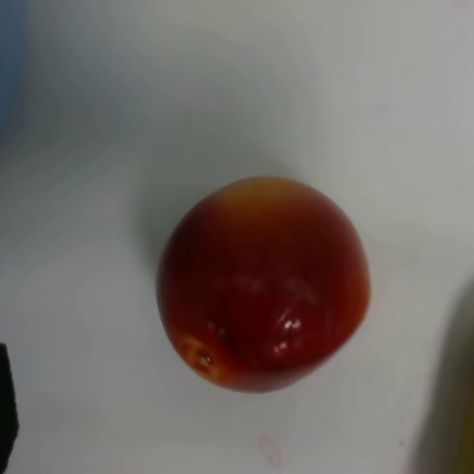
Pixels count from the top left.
**Question:** Find: distance between gripper tips and the fruit at (x=263, y=284). Give it in millimetres. Roughly is fine. Reply in plain English.
**Answer:** The Euclidean distance from the gripper fingertips to the fruit at (x=263, y=284) is 61 millimeters.

